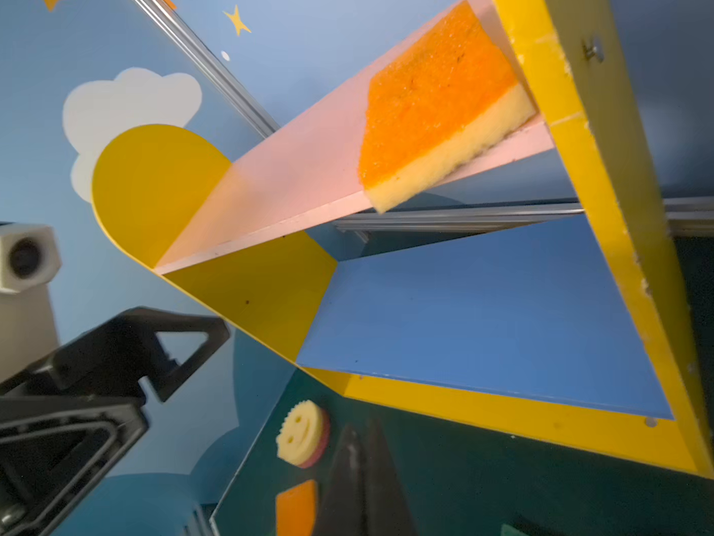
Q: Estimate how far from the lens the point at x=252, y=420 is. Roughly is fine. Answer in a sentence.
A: Relative to the camera, the point at x=252, y=420 sits at a depth of 85 centimetres.
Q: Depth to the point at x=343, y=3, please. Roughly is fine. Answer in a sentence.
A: From where the picture was taken, the point at x=343, y=3 is about 43 centimetres away.
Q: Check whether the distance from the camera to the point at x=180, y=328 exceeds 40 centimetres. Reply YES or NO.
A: NO
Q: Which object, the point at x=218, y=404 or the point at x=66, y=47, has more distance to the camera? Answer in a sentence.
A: In terms of distance to the camera, between the point at x=218, y=404 and the point at x=66, y=47 the larger belongs to the point at x=218, y=404.
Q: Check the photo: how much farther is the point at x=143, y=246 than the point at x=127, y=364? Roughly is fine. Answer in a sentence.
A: In this image, the point at x=143, y=246 is behind the point at x=127, y=364 by roughly 22 centimetres.
